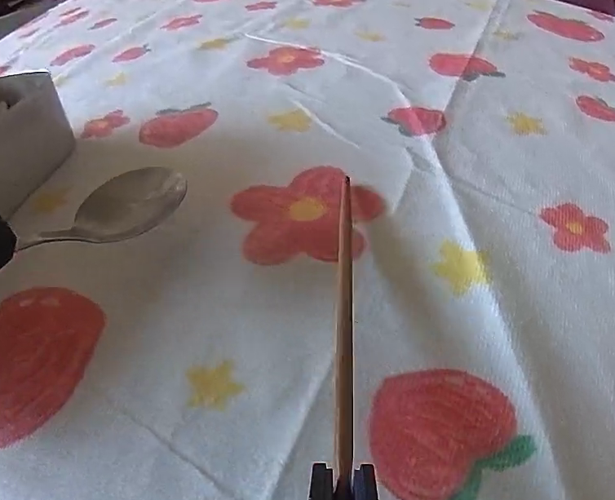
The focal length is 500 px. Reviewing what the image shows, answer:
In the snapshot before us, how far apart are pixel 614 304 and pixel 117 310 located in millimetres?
201

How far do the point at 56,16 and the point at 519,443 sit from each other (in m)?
0.800

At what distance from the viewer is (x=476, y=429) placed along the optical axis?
14.3 centimetres

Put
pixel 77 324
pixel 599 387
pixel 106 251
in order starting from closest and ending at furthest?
pixel 599 387, pixel 77 324, pixel 106 251

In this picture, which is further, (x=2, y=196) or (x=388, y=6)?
(x=388, y=6)

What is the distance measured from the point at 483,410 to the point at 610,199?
0.145m

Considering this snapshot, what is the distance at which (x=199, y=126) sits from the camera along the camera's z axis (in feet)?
0.964

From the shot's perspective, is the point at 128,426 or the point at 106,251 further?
the point at 106,251

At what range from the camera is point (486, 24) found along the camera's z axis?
1.340ft

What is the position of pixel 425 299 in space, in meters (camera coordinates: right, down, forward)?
(0.044, 0.018, 0.182)

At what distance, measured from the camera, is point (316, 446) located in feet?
0.475

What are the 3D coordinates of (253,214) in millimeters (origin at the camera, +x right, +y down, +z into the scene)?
(-24, -17, 227)

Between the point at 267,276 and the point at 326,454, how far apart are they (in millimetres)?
78

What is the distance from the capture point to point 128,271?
209 mm

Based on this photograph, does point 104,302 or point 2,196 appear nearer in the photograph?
point 104,302

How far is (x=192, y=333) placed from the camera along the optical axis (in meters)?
0.182

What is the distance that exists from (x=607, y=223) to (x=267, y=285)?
0.525 feet

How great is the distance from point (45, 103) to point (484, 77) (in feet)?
0.918

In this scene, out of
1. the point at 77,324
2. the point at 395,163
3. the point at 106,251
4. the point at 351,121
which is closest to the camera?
the point at 77,324

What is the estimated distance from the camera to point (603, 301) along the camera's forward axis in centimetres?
17.5

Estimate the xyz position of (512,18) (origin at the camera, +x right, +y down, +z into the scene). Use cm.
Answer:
(19.0, -23.7, 42.7)

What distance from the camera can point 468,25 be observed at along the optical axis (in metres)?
0.403

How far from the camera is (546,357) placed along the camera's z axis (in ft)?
0.524
